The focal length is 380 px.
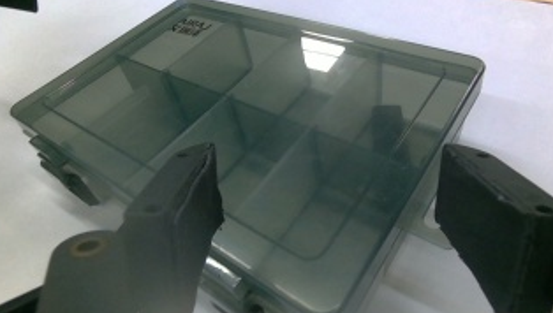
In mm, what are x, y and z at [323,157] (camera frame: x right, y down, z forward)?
(18, 0, 147)

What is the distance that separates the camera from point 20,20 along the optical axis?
0.403 metres

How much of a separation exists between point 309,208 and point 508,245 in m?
0.068

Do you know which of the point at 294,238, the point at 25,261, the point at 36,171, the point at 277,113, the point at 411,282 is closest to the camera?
the point at 294,238

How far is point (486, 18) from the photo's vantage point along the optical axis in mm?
261

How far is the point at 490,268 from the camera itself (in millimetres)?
76

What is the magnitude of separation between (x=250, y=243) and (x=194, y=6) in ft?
0.602

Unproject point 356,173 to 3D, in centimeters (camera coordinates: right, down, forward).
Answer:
(2.9, 0.6, 13.8)

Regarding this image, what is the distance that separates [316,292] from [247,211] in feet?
0.125

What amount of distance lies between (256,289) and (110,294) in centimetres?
6.8

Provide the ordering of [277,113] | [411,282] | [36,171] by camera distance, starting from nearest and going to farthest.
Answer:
[411,282] < [277,113] < [36,171]

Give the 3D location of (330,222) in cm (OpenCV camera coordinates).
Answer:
(1.7, 2.1, 12.3)

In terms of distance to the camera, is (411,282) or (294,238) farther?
(411,282)

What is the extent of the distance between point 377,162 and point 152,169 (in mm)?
87

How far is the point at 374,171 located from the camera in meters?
0.136

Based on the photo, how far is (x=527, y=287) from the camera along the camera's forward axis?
68 millimetres

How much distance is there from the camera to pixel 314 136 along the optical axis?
0.513 ft

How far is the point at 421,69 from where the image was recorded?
0.170m

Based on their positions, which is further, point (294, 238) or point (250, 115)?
point (250, 115)

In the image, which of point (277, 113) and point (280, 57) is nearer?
point (277, 113)

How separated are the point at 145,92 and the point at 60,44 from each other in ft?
0.674

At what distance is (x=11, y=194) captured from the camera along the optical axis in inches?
8.90

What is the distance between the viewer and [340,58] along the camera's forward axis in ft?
0.621
